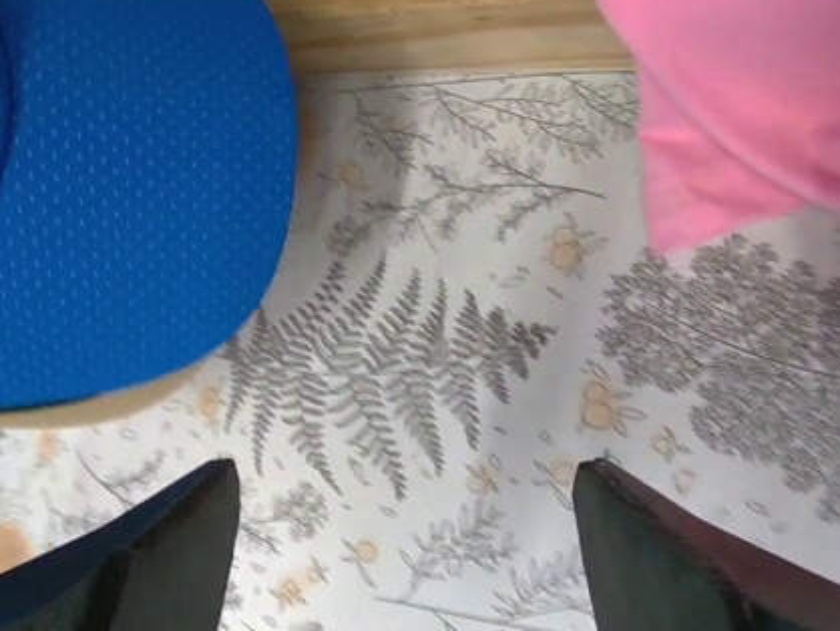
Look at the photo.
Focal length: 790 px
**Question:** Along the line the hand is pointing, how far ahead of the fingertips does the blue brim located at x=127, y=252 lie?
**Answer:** 3.7 in

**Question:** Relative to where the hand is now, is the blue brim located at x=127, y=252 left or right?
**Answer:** Left

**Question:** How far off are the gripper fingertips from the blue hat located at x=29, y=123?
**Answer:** 5.7 in

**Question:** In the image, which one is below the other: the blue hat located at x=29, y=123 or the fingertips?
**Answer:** The fingertips

